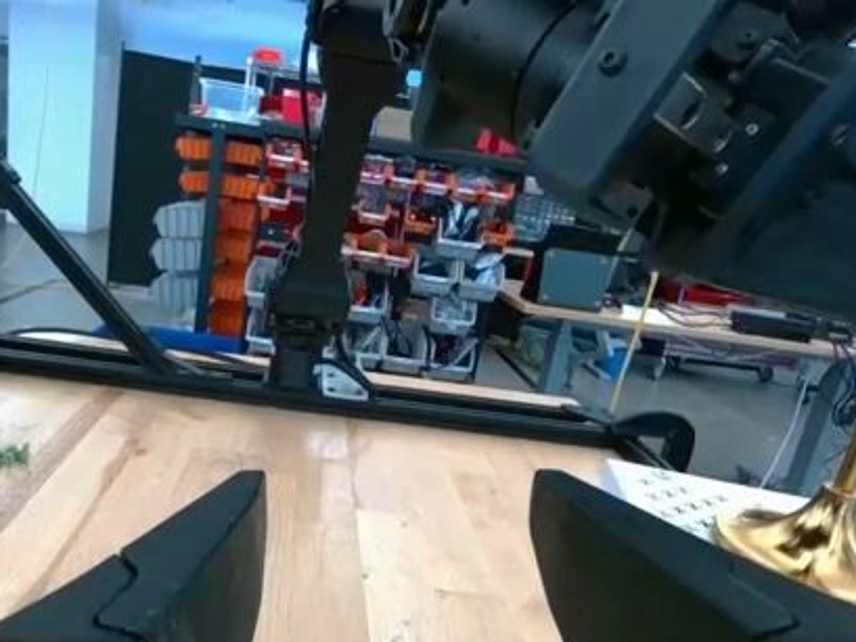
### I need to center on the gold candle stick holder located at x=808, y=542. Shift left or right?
right

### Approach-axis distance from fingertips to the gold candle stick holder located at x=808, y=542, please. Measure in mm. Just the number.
115

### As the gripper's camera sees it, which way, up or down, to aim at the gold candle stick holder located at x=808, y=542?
down

